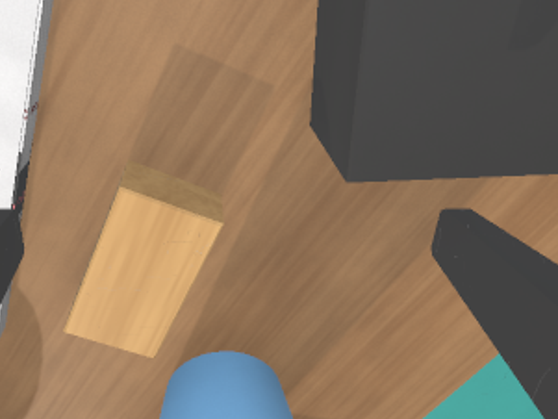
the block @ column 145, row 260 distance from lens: 7.1 inches.
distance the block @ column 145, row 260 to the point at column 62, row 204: 1.8 inches.
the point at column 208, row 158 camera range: 7.6 inches.
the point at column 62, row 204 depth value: 7.5 inches.
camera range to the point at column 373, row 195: 8.4 inches.
